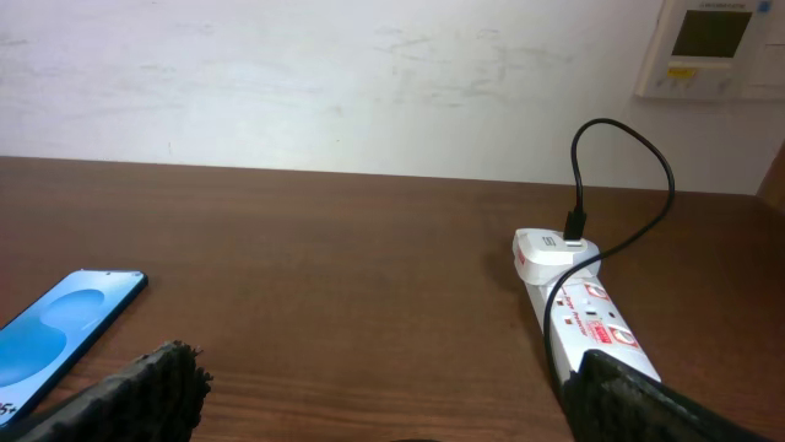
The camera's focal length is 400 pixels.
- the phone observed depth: 0.304 metres
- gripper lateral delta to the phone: 0.265 metres to the left
